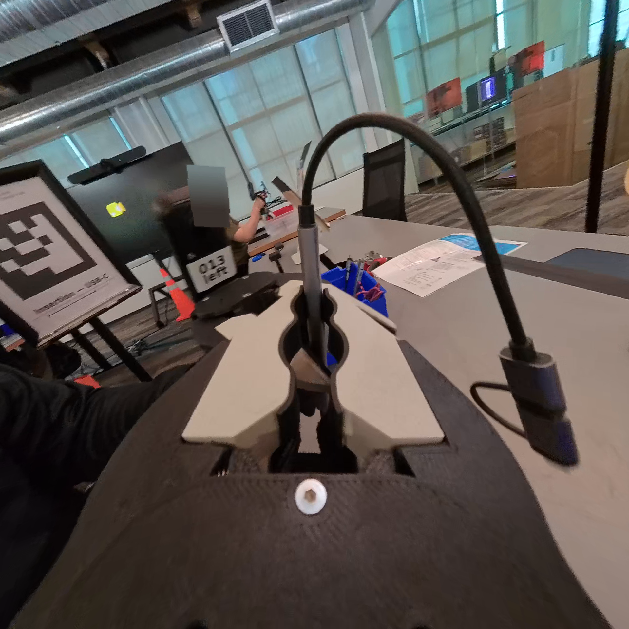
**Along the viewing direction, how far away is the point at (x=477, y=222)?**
The point at (x=477, y=222) sits about 7.4 cm away.

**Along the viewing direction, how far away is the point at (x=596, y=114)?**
The point at (x=596, y=114) sits about 123.7 cm away.

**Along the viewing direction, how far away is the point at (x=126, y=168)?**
The point at (x=126, y=168) sits about 301.8 cm away.

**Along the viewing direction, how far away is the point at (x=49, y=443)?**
The point at (x=49, y=443) sits about 31.4 cm away.

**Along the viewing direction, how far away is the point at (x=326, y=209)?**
The point at (x=326, y=209) sits about 222.2 cm away.

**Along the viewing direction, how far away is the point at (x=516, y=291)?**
The point at (x=516, y=291) sits about 46.8 cm away.

